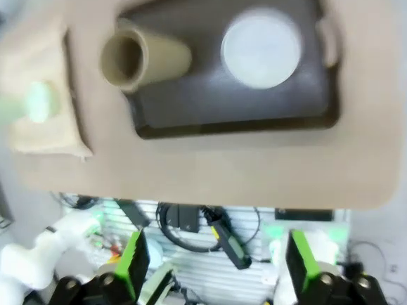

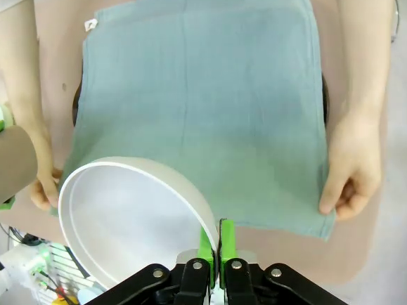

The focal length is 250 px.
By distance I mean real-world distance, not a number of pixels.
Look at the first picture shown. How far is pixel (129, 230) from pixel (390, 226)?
About 1200 millimetres.

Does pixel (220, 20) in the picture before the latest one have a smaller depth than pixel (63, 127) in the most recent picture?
Yes.

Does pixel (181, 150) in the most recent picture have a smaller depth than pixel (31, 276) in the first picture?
Yes.

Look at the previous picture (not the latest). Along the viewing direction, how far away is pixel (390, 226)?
About 978 millimetres.

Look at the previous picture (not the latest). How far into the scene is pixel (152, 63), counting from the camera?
About 314 millimetres.

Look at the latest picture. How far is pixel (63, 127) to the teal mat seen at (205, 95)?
About 303 millimetres.

